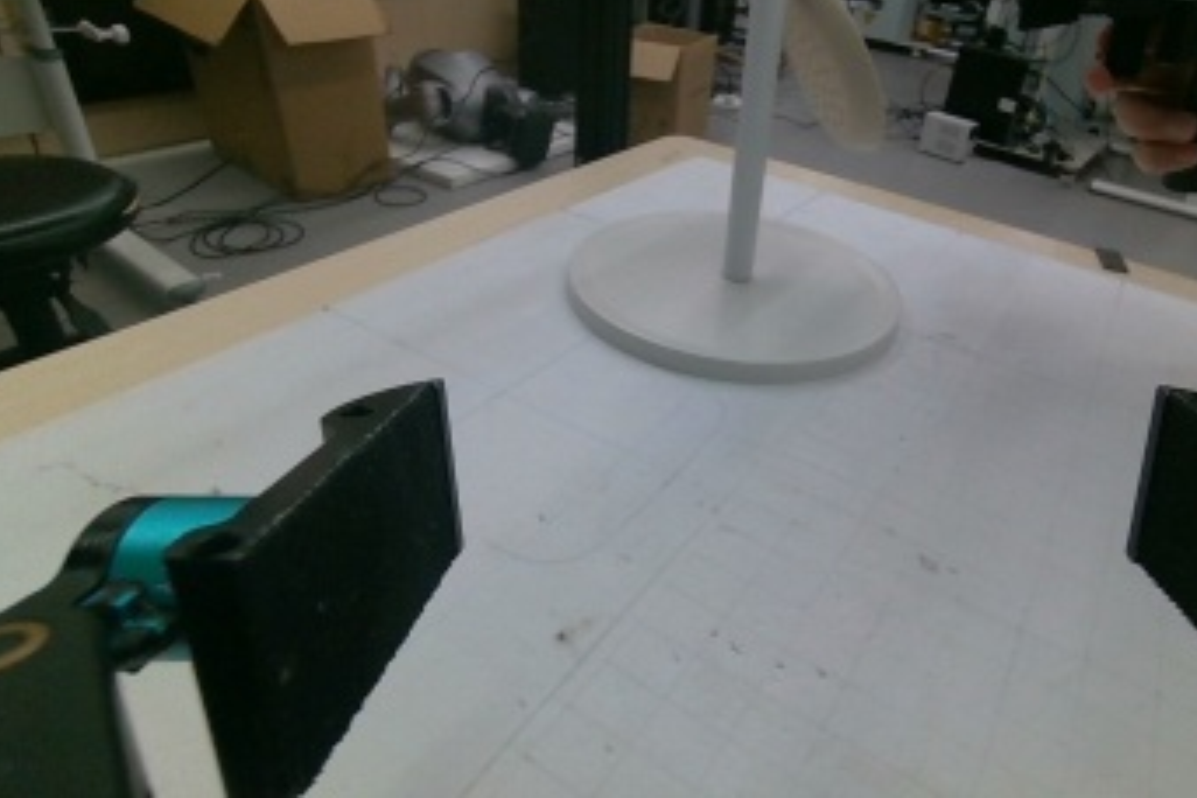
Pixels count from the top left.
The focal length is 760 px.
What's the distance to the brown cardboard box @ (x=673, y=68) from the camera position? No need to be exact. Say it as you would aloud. two hundred thirty-eight centimetres
